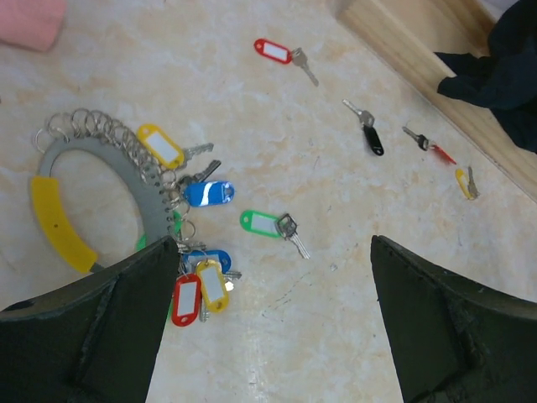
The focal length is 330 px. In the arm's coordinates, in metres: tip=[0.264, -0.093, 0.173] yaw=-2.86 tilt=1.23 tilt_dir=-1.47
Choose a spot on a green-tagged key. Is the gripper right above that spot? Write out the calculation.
Green-tagged key: at (258, 222)
Spot straight below the gripper: (197, 274)
Gap right in the picture ≈ 0.060 m
Gap up in the picture ≈ 0.055 m
Picture right, in the arm's axes = (cos(yaw), sin(yaw)) = (cos(-2.86), sin(-2.86)) = (-0.961, -0.278)
Picture up, in the arm's axes = (-sin(yaw), cos(yaw)) = (0.278, -0.961)
Move = gap right × picture right + gap up × picture up = 0.060 × (-0.961, -0.278) + 0.055 × (0.278, -0.961) = (-0.042, -0.070) m
Goal = tip + move = (0.264, -0.093) + (-0.042, -0.070) = (0.222, -0.163) m
Length of the move = √((-0.042)² + (-0.070)²) = 0.082 m
Lined up (within 0.02 m)? 0.082 ≥ 0.02, so no
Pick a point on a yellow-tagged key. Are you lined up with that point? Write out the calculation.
Yellow-tagged key: at (215, 294)
Spot straight below the gripper: (197, 274)
Gap right in the picture ≈ 0.017 m
Gap up in the picture ≈ -0.015 m
Picture right, in the arm's axes = (cos(yaw), sin(yaw)) = (cos(-2.86), sin(-2.86)) = (-0.961, -0.278)
Picture up, in the arm's axes = (-sin(yaw), cos(yaw)) = (0.278, -0.961)
Move = gap right × picture right + gap up × picture up = 0.017 × (-0.961, -0.278) + (-0.015) × (0.278, -0.961) = (-0.021, 0.010) m
Goal = tip + move = (0.264, -0.093) + (-0.021, 0.010) = (0.243, -0.083) m
Length of the move = √((-0.021)² + 0.010²) = 0.023 m
Lined up (within 0.02 m)? 0.023 ≥ 0.02, so no
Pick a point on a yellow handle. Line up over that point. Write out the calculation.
Yellow handle: at (56, 227)
Spot straight below the gripper: (197, 274)
Gap right in the picture ≈ -0.108 m
Gap up in the picture ≈ 0.029 m
Picture right, in the arm's axes = (cos(yaw), sin(yaw)) = (cos(-2.86), sin(-2.86)) = (-0.961, -0.278)
Picture up, in the arm's axes = (-sin(yaw), cos(yaw)) = (0.278, -0.961)
Move = gap right × picture right + gap up × picture up = -0.108 × (-0.961, -0.278) + 0.029 × (0.278, -0.961) = (0.112, 0.002) m
Goal = tip + move = (0.264, -0.093) + (0.112, 0.002) = (0.376, -0.091) m
Length of the move = √(0.112² + 0.002²) = 0.112 m
Lined up before the move (within 0.02 m)? 0.112 ≥ 0.02, so no
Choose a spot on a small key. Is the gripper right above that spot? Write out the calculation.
Small key: at (299, 56)
Spot straight below the gripper: (197, 274)
Gap right in the picture ≈ 0.107 m
Gap up in the picture ≈ 0.272 m
Picture right, in the arm's axes = (cos(yaw), sin(yaw)) = (cos(-2.86), sin(-2.86)) = (-0.961, -0.278)
Picture up, in the arm's axes = (-sin(yaw), cos(yaw)) = (0.278, -0.961)
Move = gap right × picture right + gap up × picture up = 0.107 × (-0.961, -0.278) + 0.272 × (0.278, -0.961) = (-0.027, -0.291) m
Goal = tip + move = (0.264, -0.093) + (-0.027, -0.291) = (0.237, -0.384) m
Length of the move = √((-0.027)² + (-0.291)²) = 0.292 m
Lined up (within 0.02 m)? 0.292 ≥ 0.02, so no
